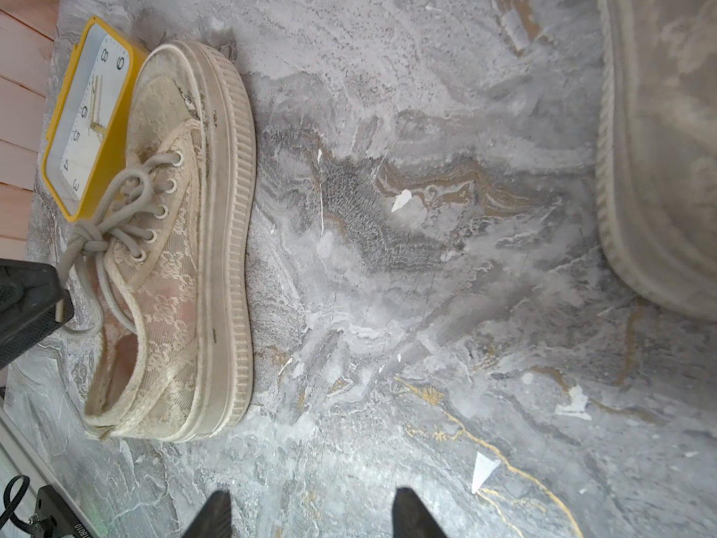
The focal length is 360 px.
toward the yellow clock, the camera-relative depth direction for the shoe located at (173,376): farther
Centring the yellow clock horizontally in the photo means moving it to the right.
Centring the shoe horizontally in the photo means moving it to the right.
In this shot, the vertical image direction of the shoe with respect to the yellow clock is down.
